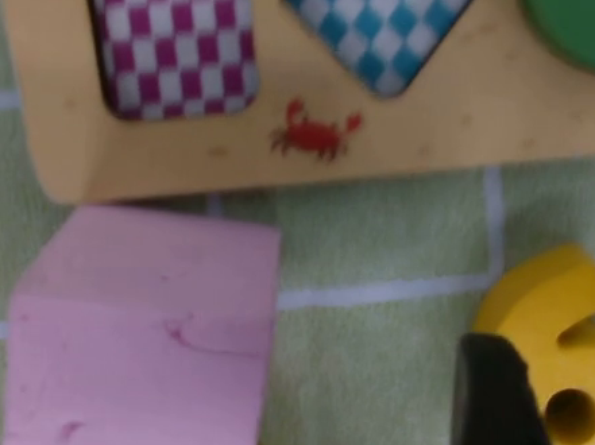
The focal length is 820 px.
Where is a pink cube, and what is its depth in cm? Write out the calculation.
Pixel: (132, 370)
Opposite edges: (6, 353), (268, 367)
Apparent size = √((268 - 6)² + (367 - 353)²) = 262 px
True size ≈ 3.3 cm
Depth = focal length × true size / apparent size = 820 × 3.3 / 262 = 10.3 cm
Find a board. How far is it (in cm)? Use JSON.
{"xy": [456, 128], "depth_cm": 12.9}
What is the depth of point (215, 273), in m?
0.12
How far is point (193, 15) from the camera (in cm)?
12.9
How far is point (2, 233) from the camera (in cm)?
14.0
